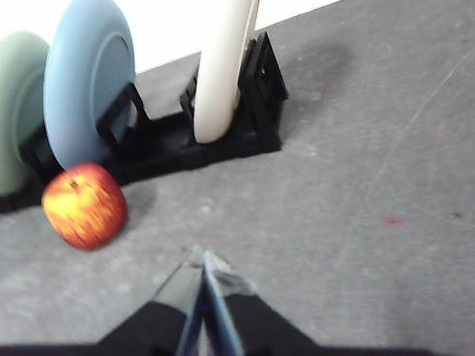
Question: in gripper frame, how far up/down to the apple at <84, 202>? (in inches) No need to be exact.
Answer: down: 3 inches

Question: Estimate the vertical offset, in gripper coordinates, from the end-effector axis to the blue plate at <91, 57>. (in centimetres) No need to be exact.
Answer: up: 3 centimetres

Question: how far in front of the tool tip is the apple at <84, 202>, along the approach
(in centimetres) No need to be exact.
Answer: roughly 23 centimetres

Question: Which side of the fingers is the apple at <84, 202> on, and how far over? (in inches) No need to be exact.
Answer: left: 4 inches

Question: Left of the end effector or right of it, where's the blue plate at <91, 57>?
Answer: left

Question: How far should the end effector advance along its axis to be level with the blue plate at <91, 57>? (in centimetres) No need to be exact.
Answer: roughly 30 centimetres

